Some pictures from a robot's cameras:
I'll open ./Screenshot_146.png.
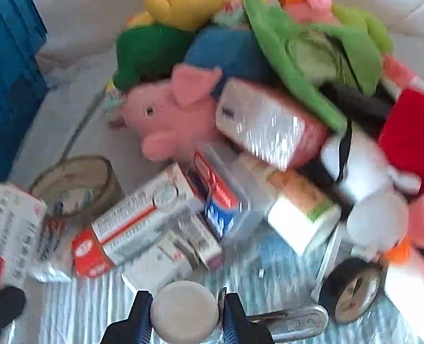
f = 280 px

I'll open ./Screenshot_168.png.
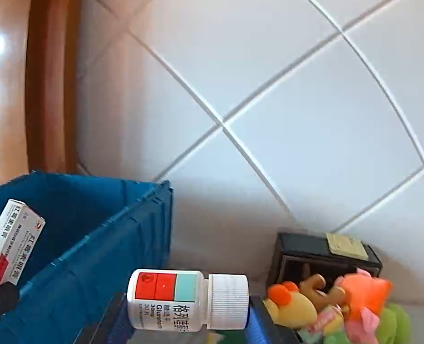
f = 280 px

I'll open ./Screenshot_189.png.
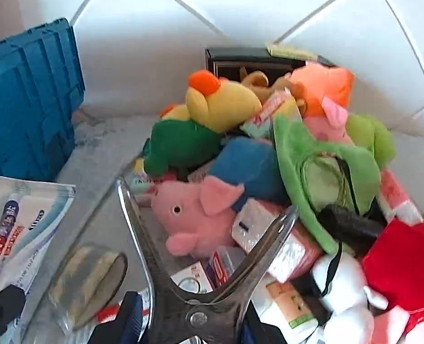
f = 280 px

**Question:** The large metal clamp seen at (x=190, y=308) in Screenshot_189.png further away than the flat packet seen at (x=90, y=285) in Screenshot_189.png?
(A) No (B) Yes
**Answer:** A

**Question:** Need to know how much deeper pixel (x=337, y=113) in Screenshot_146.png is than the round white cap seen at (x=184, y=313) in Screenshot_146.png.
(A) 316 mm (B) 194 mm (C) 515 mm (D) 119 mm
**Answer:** D

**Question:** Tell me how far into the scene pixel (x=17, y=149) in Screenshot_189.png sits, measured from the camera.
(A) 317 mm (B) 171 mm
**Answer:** A

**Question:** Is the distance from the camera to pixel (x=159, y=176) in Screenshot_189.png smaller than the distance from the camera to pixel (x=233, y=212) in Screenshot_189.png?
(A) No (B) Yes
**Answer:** A

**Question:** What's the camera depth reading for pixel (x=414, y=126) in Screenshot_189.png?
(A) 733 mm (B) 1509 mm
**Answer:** A

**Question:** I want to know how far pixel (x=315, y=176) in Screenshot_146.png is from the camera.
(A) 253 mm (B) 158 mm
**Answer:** A

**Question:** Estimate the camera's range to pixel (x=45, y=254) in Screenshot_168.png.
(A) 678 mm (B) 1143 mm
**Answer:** A

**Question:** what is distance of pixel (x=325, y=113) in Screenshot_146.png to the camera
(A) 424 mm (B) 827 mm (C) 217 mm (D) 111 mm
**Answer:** C

